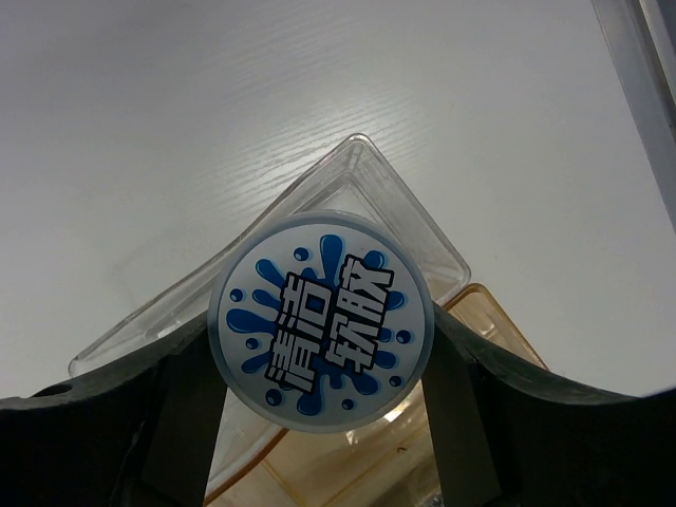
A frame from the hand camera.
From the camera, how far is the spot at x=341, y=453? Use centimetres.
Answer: roughly 24.5 cm
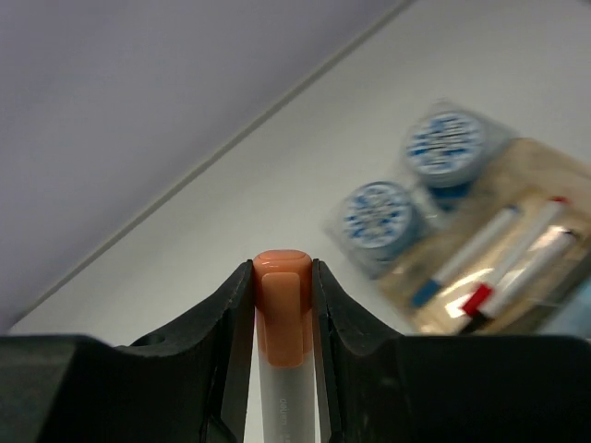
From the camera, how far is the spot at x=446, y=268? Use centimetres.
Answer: roughly 31.5 cm
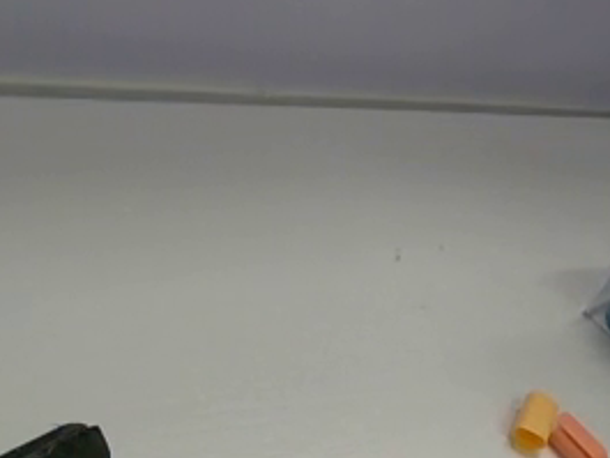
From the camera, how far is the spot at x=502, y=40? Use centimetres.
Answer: roughly 89.2 cm
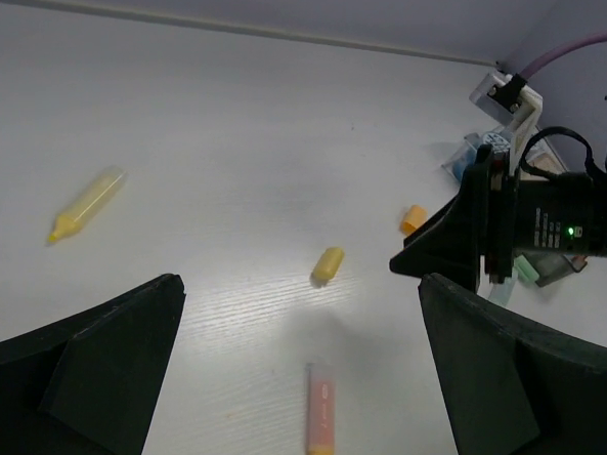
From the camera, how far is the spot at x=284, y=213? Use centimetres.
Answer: roughly 48.1 cm
